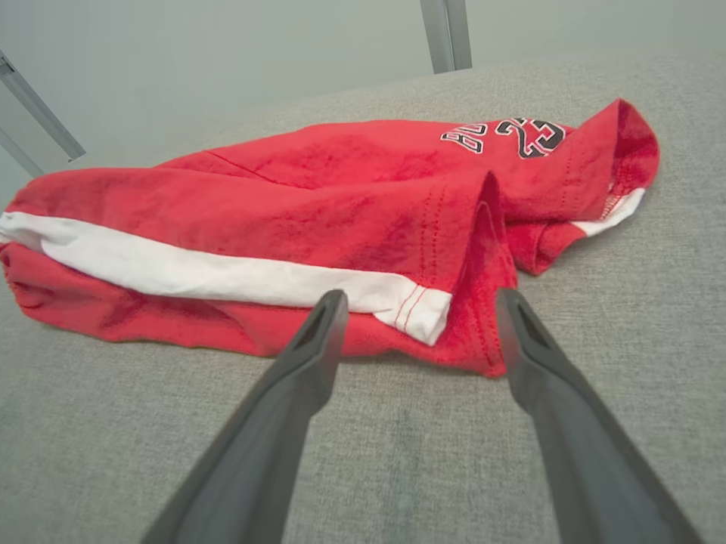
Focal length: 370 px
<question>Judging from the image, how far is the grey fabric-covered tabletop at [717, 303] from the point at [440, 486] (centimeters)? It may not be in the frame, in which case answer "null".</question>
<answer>12.3 centimeters.</answer>
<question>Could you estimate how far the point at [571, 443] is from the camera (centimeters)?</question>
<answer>6.2 centimeters.</answer>
